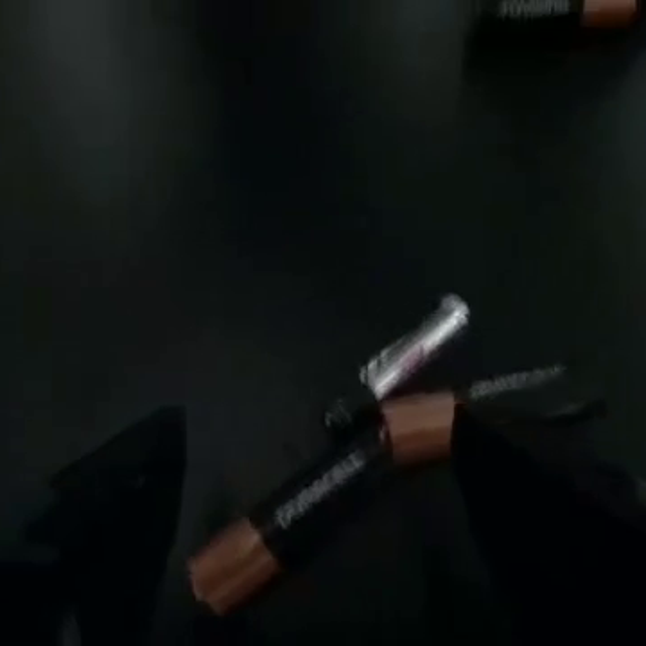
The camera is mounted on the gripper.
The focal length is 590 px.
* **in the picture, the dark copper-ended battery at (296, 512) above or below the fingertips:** below
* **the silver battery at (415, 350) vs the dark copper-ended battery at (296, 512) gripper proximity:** the dark copper-ended battery
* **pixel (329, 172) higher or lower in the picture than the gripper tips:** higher
